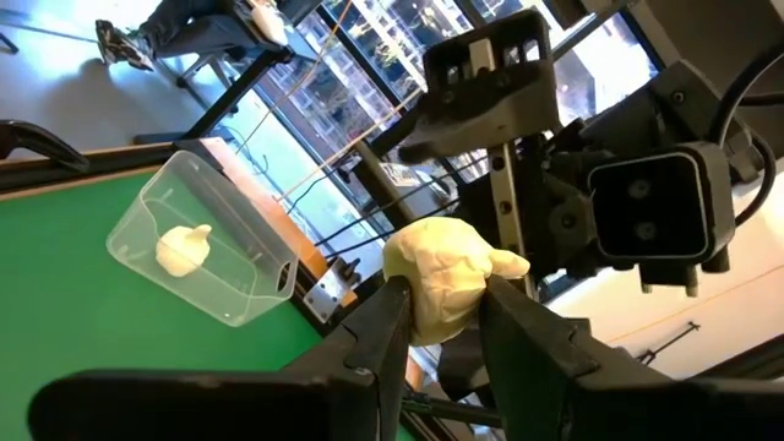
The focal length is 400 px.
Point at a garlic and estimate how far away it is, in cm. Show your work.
Pixel: (184, 245)
Edges: (156, 250), (208, 250)
Span in pixels = 208 - 156 = 52 px
Physical span ≈ 5.6 cm
Depth = focal length * physical span / span in pixels = 400 * 5.6 / 52 = 43.1 cm
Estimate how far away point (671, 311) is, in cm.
281.1
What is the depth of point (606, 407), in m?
0.045
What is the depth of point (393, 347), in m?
0.076
